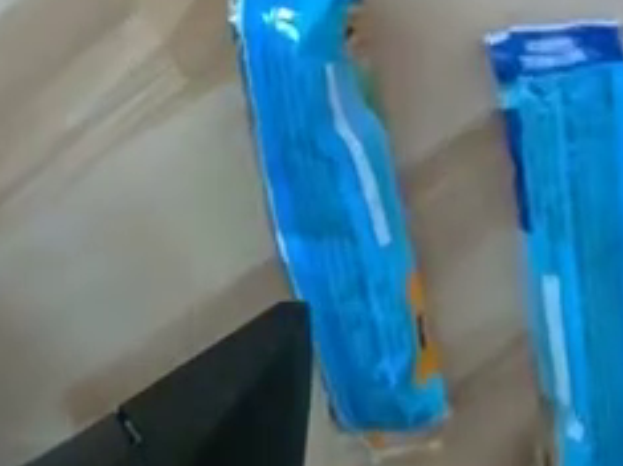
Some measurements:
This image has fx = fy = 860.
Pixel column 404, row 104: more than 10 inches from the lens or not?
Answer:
Nope.
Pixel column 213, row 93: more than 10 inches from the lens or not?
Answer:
Nope.
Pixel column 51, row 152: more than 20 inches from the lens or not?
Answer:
Nope.
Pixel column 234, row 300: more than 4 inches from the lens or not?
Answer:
Yep.
